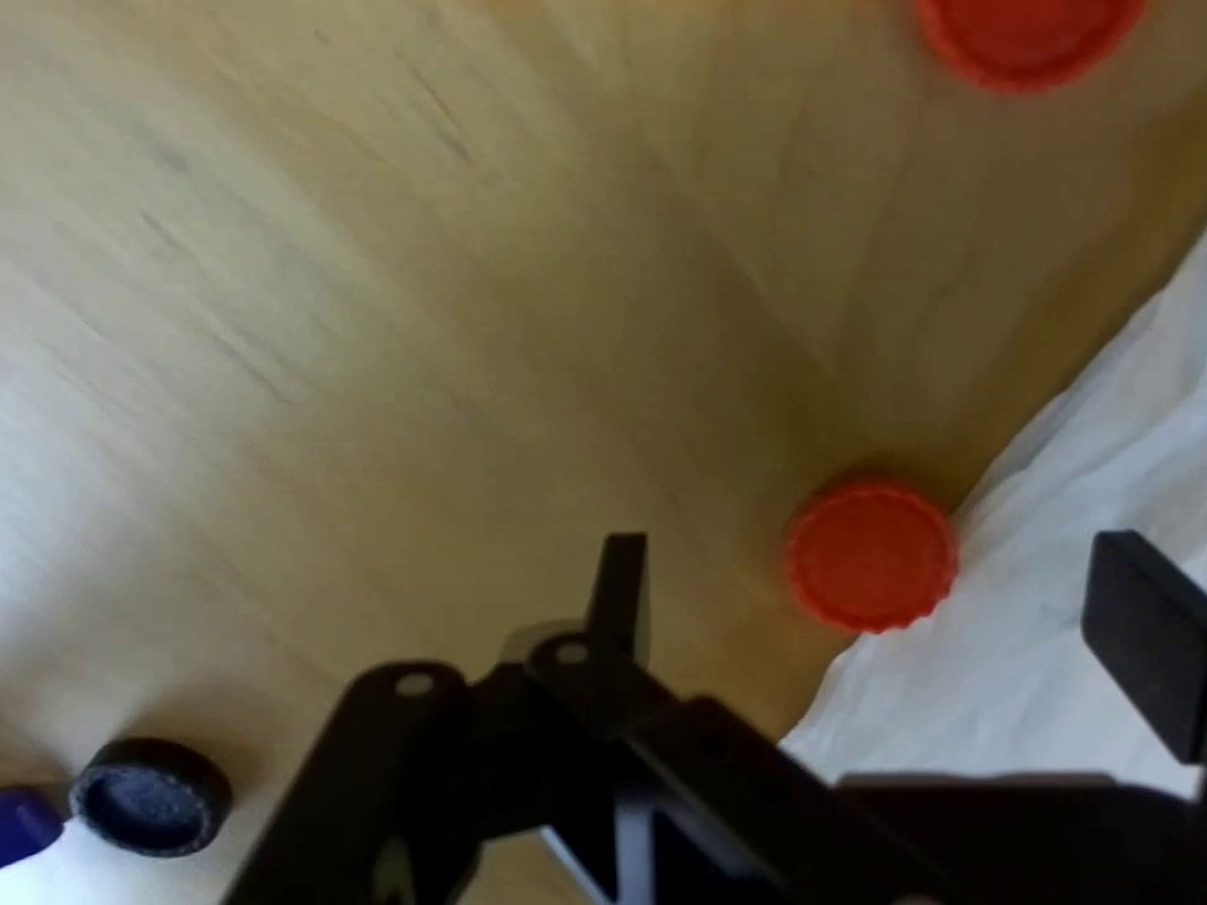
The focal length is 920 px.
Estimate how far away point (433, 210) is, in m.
0.147
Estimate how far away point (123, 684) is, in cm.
19.5
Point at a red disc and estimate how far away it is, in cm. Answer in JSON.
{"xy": [873, 553], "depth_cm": 17.4}
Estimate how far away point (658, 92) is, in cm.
13.9
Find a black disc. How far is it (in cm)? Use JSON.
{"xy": [151, 798], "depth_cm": 20.6}
